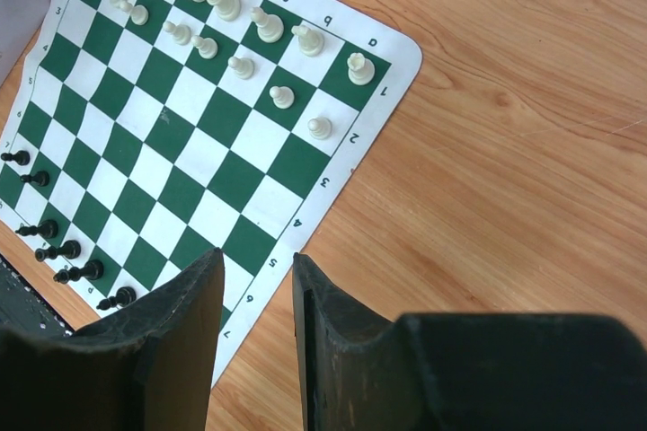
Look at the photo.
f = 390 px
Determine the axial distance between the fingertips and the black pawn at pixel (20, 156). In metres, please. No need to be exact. Roughly 0.21 m.
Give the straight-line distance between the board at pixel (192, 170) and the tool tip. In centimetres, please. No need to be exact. Roughly 19 cm.
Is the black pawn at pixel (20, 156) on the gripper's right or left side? Left.
